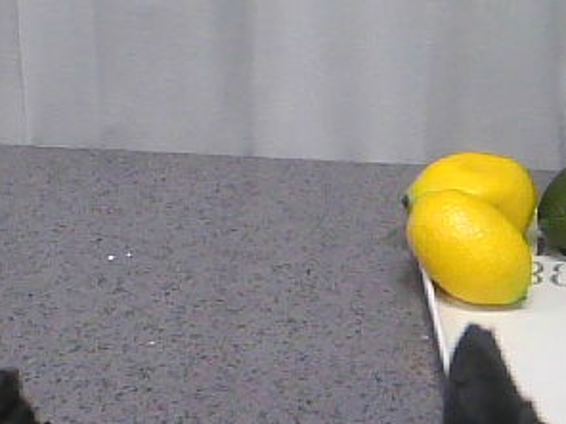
### How far from the surface at 43,27 is the surface at 261,403, in mm? A rough figure will do.
389

### Next: the surface at 433,256 or the surface at 43,27, which is closer to the camera?
surface at 433,256

### What's the depth of the surface at 251,60 in this frame, in mm? A rough figure will do.
739

### Give the depth of the surface at 157,182 relative to the camera. [mm] A rough figure will do.
723

### What's the distance to the surface at 69,281 from the camera position, in mm? A rough figure will do.
581

### Distance of the surface at 46,423 from the lens, in mm? A rough figure will do.
457

### I'd like the distance from the camera to the surface at 261,403. [mm] A rough figure will do.
477

### Distance, the surface at 433,256 to the surface at 46,423, in mm? A rough figure will do.
244

